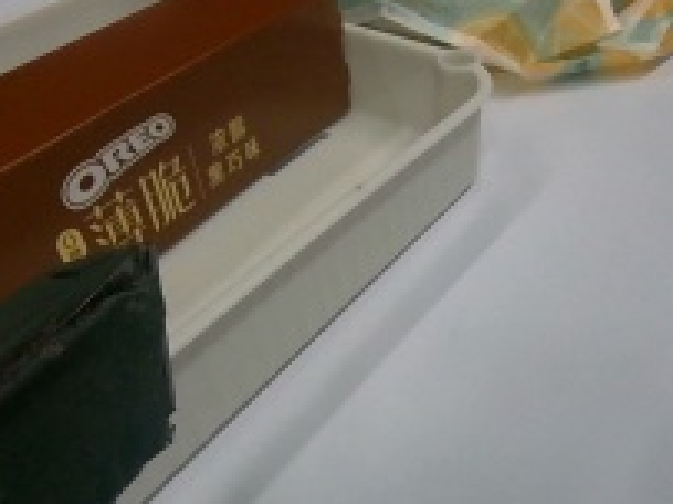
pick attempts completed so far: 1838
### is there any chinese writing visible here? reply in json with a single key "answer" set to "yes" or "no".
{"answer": "yes"}

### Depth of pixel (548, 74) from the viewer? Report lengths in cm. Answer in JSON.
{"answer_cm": 30.2}

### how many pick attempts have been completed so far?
1838 pick attempts

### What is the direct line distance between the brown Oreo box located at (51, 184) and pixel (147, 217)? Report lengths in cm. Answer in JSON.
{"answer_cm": 3.5}

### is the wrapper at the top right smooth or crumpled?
it's crumpled.

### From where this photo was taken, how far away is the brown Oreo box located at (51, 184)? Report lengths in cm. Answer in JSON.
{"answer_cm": 21.2}

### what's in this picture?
a brown oreo box sits in a pale plastic tray on a white surface, with a dark object at the lower left and a crinkled, patterned wrapper at the top right.

